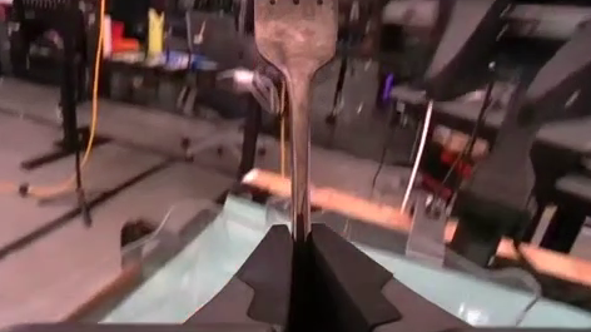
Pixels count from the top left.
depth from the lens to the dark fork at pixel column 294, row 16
103 millimetres
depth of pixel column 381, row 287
71 millimetres
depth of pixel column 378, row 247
592 millimetres
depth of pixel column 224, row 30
2273 millimetres
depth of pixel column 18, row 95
3640 millimetres
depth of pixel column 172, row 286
459 millimetres
